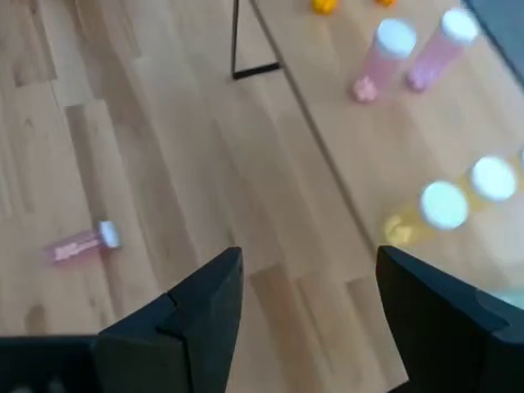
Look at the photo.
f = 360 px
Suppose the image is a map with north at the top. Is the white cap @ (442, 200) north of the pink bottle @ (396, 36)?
no
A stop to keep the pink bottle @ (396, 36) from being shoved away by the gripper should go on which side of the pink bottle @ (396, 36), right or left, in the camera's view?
right
